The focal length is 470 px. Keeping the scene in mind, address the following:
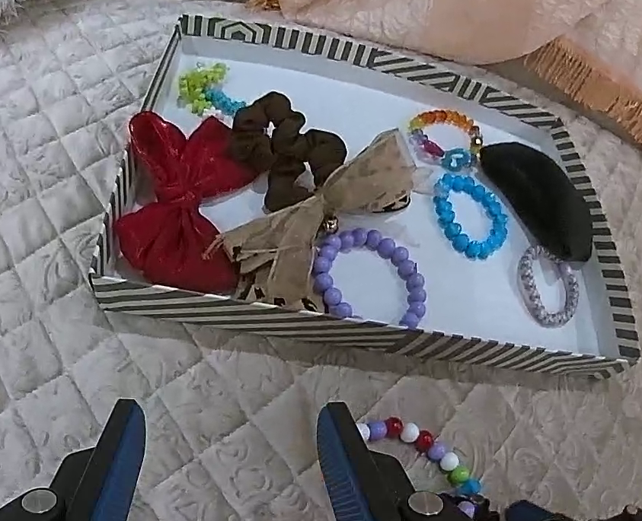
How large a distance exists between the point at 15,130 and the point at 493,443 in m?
0.351

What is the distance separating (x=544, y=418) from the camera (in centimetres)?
25.1

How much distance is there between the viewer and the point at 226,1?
427 millimetres

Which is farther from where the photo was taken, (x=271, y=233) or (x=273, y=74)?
(x=273, y=74)

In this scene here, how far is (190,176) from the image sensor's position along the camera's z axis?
0.790 feet

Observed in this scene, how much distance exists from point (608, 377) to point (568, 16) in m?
0.322

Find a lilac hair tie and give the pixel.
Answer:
(547, 282)

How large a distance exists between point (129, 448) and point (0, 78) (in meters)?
0.326

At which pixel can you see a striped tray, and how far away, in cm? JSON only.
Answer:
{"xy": [357, 331], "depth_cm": 21.4}

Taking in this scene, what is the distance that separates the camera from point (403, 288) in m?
0.265

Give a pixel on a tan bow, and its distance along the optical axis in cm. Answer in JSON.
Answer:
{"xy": [311, 225], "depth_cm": 23.6}

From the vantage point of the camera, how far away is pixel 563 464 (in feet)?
0.779

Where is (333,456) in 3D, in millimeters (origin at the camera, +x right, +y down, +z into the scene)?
(4, 45, 103)

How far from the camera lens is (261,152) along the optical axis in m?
0.252

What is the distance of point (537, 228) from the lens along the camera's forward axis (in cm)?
31.1

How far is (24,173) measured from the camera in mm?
242

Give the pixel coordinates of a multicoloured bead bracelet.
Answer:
[418,453]

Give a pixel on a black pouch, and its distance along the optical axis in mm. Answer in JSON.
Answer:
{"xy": [544, 202], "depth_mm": 304}

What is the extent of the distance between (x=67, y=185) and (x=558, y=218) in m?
0.317

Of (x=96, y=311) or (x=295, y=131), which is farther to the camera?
(x=295, y=131)

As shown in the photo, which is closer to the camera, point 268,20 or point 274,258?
point 274,258

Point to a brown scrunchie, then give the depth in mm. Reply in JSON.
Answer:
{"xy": [281, 149], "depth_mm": 254}

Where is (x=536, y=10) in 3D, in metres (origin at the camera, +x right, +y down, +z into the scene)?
(0.214, -0.236, 0.367)
